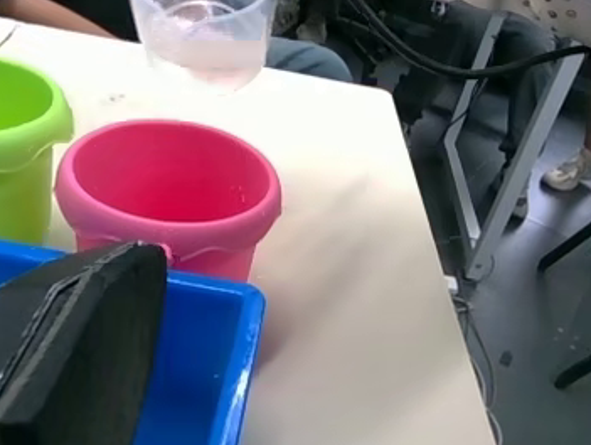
Which is nearer to the camera, would you say: the point at (78, 167) or the point at (229, 324)? The point at (229, 324)
farther from camera: the point at (130, 302) or the point at (9, 216)? The point at (9, 216)
If you stretched a string from the point at (78, 167) straight to the point at (229, 324), how long would it be? [mm] 115 mm
I need the depth offset of the point at (258, 316) relative to the point at (91, 284), please. [mm] 199 mm
I'd like the distance from the camera to the point at (452, 410). [mm] 353 mm
